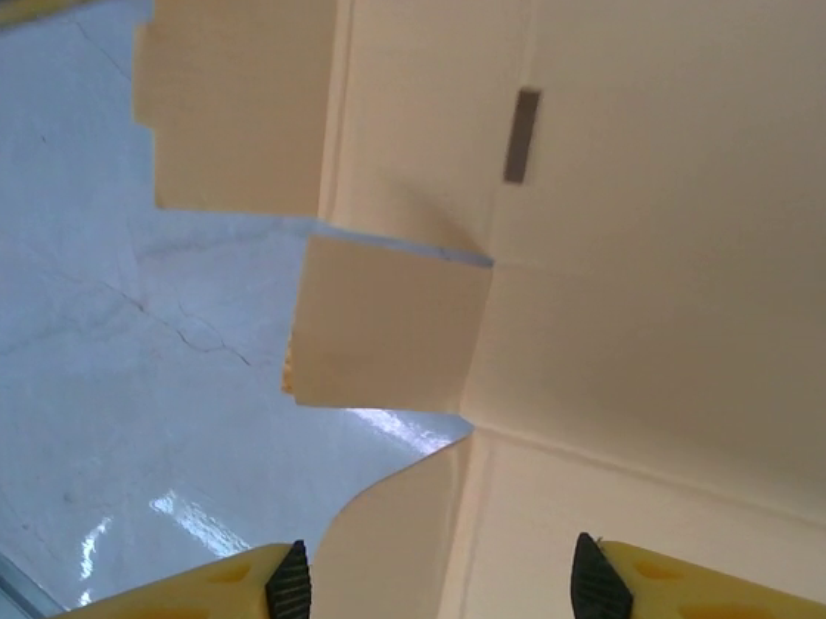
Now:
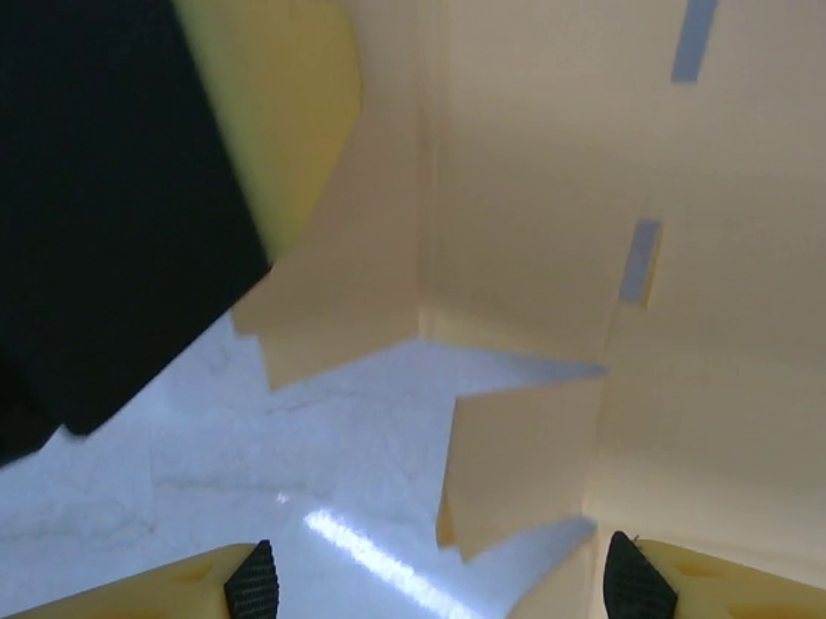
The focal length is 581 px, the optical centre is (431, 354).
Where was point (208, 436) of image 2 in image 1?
hidden
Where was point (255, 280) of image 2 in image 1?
moved
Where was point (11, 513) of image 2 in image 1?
[16, 319]
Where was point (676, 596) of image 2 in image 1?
on the gripper
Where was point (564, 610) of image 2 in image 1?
[573, 301]
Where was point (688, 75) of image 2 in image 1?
out of view
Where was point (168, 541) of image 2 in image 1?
[159, 316]
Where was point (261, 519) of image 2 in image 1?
[244, 272]
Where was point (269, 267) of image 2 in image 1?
moved
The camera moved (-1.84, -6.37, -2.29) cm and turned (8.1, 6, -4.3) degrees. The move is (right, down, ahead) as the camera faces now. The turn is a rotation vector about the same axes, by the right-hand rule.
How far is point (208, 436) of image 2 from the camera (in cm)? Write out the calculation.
Match in image 1: hidden, so can't triangulate
Estimated depth ~ 21.3 cm
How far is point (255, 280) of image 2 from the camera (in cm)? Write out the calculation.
Match in image 1: it moved, so can't triangulate
Estimated depth ~ 7.9 cm
